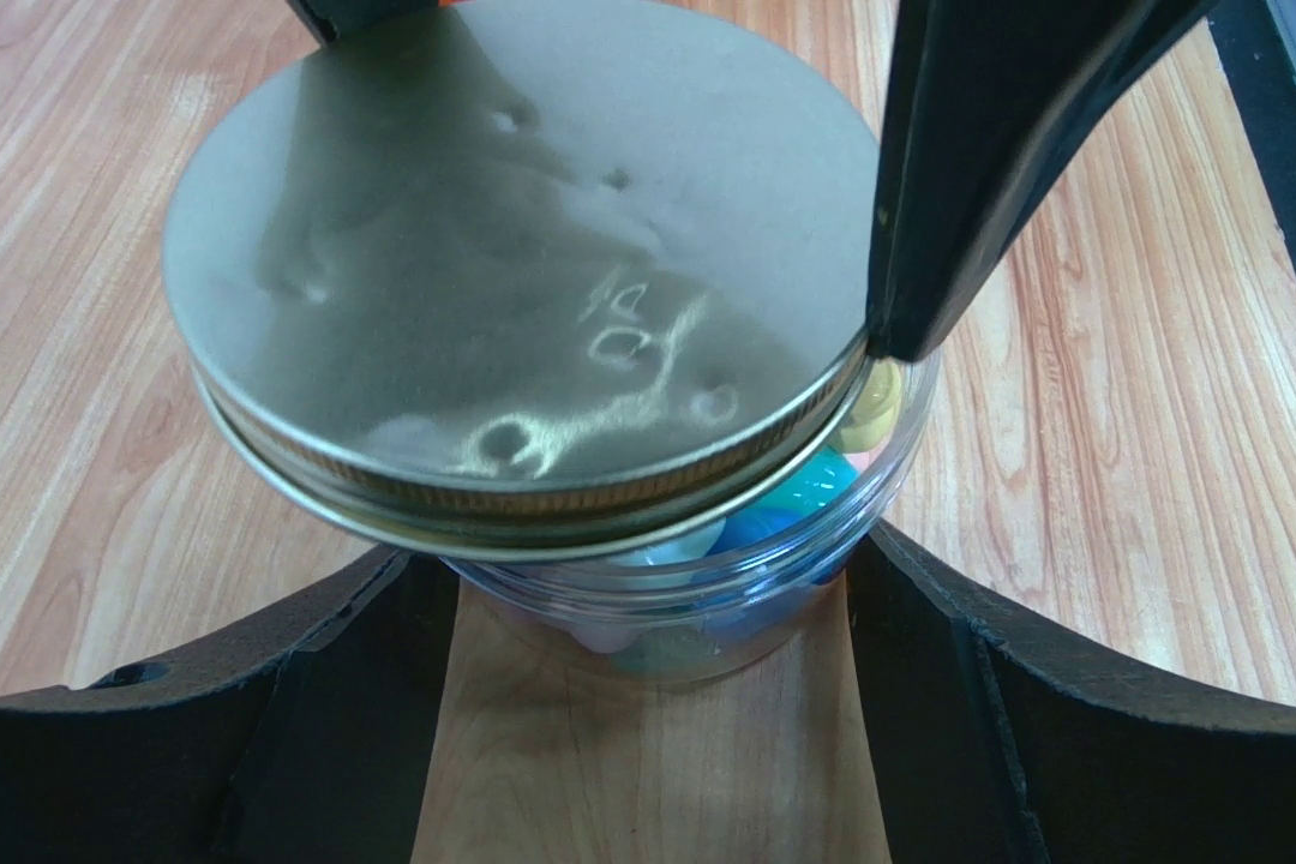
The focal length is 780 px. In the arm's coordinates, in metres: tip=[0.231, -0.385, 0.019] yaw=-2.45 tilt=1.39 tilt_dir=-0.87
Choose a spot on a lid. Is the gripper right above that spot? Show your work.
Lid: at (519, 223)
Going straight down, the gripper lands at: (656, 538)
Offset right in the picture ≈ -0.010 m
Offset up in the picture ≈ 0.005 m
Picture right, in the arm's axes = (cos(yaw), sin(yaw)) = (cos(-2.45), sin(-2.45)) = (-0.770, -0.638)
Picture up, in the arm's axes = (-sin(yaw), cos(yaw)) = (0.638, -0.770)
Move = offset right × picture right + offset up × picture up = -0.010 × (-0.770, -0.638) + 0.005 × (0.638, -0.770) = (0.011, 0.003) m
New position = tip + move = (0.231, -0.385) + (0.011, 0.003) = (0.242, -0.382) m
Length of the move = √(0.011² + 0.003²) = 0.011 m
Lined up (within 0.02 m)? 0.011 < 0.02, so yes
